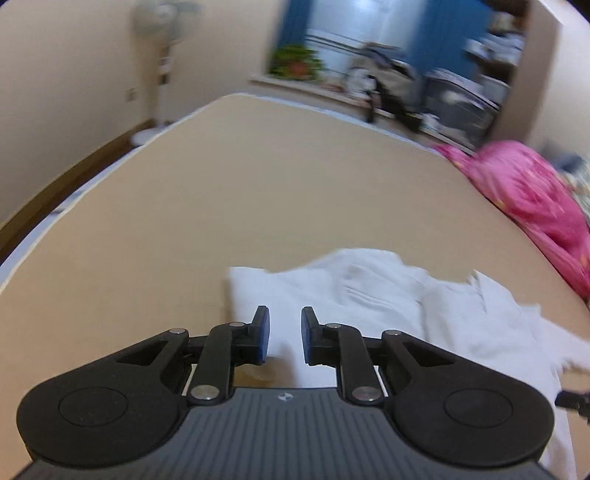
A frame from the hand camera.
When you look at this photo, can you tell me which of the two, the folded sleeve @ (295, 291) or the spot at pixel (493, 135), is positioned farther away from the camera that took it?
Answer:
The spot at pixel (493, 135)
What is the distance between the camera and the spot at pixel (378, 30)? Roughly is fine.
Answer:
1.85 m
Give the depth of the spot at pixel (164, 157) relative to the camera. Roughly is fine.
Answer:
0.54 m
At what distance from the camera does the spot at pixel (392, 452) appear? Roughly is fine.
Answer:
0.04 m
